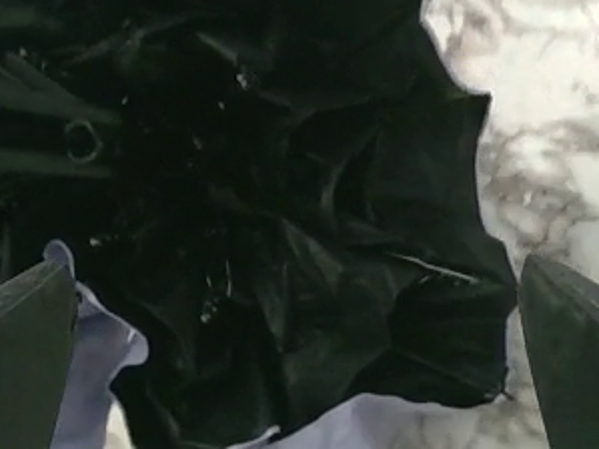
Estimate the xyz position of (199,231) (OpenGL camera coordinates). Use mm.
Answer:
(-51, -3, -410)

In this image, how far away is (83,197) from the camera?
390mm

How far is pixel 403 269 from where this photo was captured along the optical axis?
406 millimetres

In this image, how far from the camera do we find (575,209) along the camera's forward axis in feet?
1.714

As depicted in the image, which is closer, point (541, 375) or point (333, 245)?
point (541, 375)

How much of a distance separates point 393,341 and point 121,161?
16.7 cm

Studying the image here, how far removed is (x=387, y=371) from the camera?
1.356ft

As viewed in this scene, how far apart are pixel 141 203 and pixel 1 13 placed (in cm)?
11.9

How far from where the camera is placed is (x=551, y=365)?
127 mm

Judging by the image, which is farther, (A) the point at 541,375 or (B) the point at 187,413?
(B) the point at 187,413

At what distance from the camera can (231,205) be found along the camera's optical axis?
1.339ft

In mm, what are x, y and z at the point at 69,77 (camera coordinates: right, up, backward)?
(-114, 73, -391)

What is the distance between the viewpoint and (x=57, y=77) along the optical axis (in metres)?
0.388

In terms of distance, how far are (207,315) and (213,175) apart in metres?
0.072

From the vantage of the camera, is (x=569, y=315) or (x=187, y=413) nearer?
(x=569, y=315)

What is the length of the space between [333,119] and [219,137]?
0.060 metres

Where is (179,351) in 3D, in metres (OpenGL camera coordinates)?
(-0.057, -0.060, -0.381)

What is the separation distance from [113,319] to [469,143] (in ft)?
0.691

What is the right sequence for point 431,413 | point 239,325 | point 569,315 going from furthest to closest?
1. point 431,413
2. point 239,325
3. point 569,315

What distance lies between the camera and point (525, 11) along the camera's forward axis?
62.2 centimetres

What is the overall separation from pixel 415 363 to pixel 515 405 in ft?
0.356

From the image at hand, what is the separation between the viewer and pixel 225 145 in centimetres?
40.8

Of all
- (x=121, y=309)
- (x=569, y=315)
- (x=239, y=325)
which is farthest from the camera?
(x=239, y=325)
